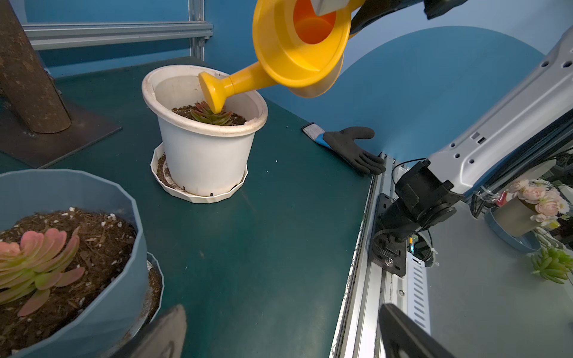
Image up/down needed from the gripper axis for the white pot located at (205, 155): up
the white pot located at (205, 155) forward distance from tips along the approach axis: 7.9 inches
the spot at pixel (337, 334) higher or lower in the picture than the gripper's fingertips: lower
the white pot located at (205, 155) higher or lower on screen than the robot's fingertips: higher
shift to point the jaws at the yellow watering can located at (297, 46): 0.6 inches to the right, then 4.7 inches up
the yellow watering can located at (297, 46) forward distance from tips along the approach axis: 6.8 inches
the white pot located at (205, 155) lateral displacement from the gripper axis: 4.1 inches to the left
